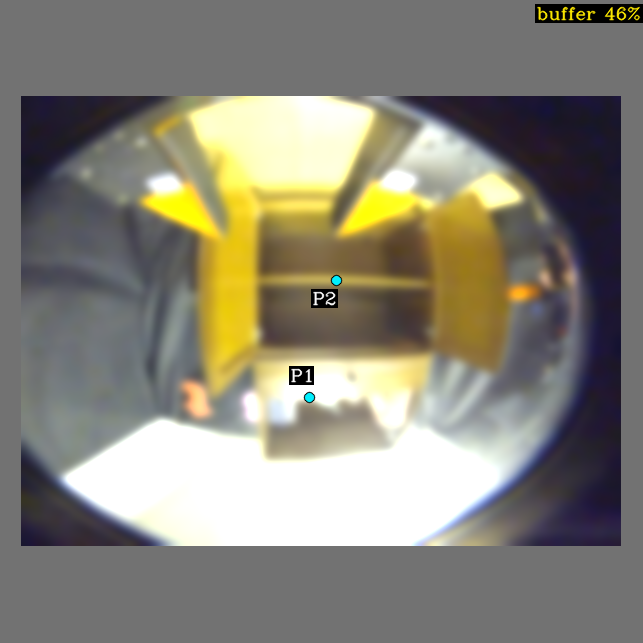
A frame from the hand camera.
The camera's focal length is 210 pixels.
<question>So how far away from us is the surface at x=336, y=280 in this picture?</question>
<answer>20.5 in</answer>
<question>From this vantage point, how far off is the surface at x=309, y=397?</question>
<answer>21.8 in</answer>
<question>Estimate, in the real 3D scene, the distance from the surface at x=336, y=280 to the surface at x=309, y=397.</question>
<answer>15.2 in</answer>
